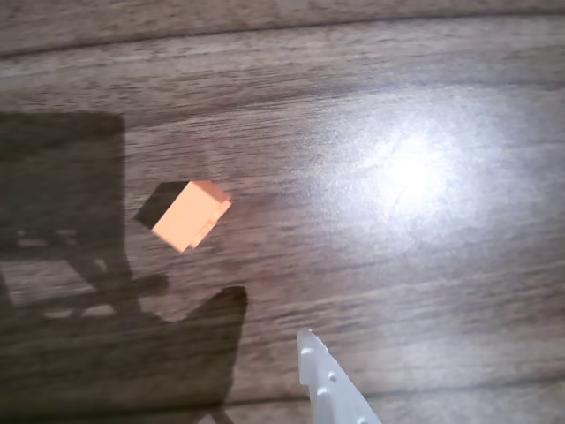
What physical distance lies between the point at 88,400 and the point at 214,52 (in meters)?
0.139

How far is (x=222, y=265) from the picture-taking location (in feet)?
0.383

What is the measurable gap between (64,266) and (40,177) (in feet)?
0.109

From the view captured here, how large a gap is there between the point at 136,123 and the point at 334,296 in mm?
99

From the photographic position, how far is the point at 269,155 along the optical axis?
11.5cm

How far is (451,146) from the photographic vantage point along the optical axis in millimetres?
118

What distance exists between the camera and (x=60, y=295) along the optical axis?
0.377ft

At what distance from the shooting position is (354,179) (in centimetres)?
11.7

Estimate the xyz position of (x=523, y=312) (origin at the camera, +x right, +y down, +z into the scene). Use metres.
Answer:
(0.108, 0.033, 0.124)

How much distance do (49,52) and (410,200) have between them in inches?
5.67

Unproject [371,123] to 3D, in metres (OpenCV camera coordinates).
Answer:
(0.043, -0.041, 0.116)

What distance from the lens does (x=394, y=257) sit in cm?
12.0

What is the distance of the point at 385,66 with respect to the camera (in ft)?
0.378

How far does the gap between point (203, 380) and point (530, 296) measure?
0.135m

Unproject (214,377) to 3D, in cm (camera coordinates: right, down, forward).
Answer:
(-1.7, 5.7, 11.9)

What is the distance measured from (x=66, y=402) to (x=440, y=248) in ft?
0.512

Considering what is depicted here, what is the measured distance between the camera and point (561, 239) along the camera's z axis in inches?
4.84

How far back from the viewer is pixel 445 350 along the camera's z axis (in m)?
0.123
